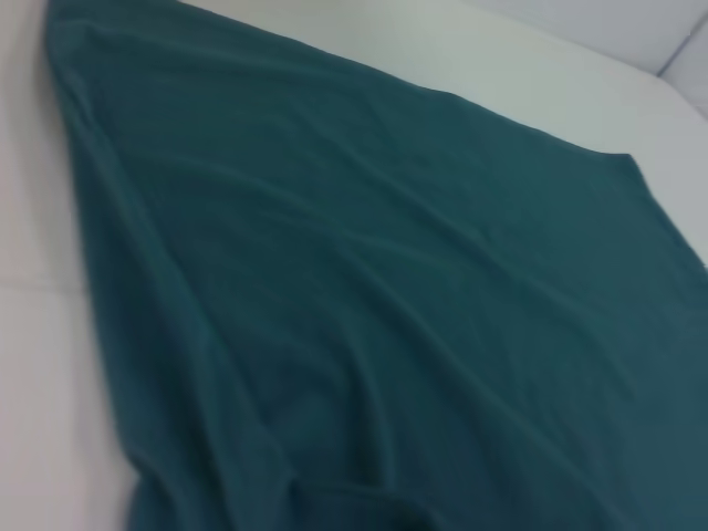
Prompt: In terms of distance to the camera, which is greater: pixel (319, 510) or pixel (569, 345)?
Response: pixel (569, 345)

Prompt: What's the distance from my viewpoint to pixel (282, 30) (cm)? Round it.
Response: approximately 55 centimeters

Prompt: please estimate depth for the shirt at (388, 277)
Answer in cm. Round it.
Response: approximately 37 centimeters

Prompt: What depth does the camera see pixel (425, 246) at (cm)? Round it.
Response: approximately 41 centimeters

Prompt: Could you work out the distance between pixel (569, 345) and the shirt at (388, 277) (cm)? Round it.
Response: approximately 11 centimeters

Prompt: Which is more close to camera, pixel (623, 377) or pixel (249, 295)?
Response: pixel (249, 295)

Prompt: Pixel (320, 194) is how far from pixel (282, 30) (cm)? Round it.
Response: approximately 22 centimeters

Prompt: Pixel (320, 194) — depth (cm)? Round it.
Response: approximately 40 centimeters

